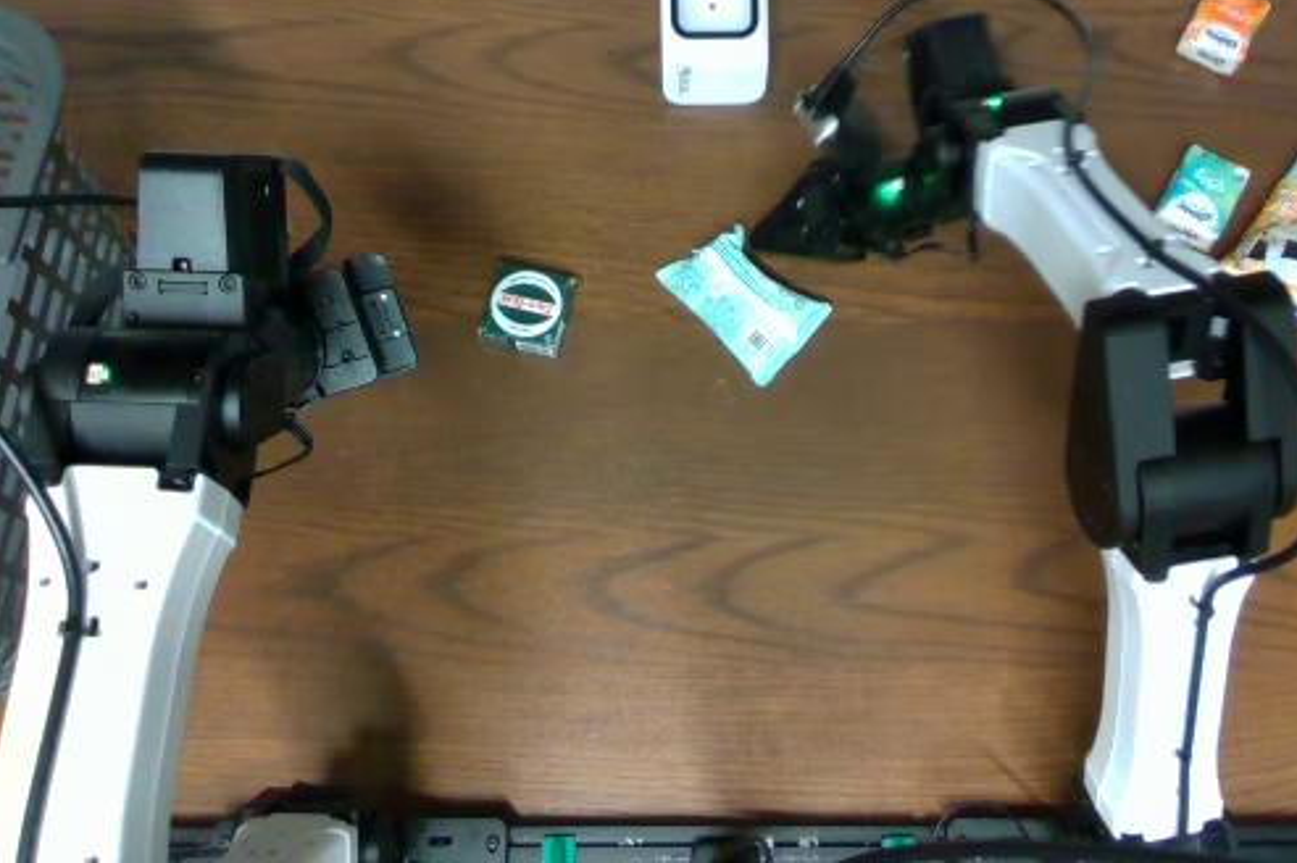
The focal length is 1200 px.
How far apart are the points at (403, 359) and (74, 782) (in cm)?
30.1
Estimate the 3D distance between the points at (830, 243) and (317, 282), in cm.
36.0
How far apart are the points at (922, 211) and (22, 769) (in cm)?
62.1
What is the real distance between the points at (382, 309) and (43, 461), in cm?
23.5
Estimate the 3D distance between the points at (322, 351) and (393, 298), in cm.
5.0
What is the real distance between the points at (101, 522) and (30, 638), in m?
0.04
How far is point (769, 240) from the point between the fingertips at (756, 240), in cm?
1.8
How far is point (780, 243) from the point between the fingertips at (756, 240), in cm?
2.9
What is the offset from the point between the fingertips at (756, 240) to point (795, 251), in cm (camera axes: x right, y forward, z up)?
2.6, -3.7, -1.2
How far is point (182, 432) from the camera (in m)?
0.44
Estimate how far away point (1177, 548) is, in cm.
59.7
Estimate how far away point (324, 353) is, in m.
0.63
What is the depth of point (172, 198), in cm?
49.5
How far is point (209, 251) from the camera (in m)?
0.50
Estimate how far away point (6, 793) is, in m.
0.40
